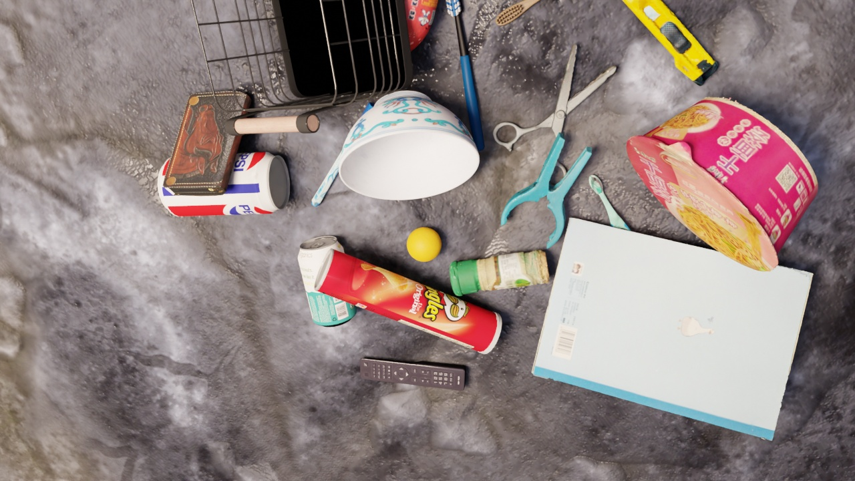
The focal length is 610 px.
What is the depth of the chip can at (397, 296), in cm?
70.2
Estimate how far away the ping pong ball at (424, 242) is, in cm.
70.9
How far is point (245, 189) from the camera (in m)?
0.668
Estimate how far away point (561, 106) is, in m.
0.649
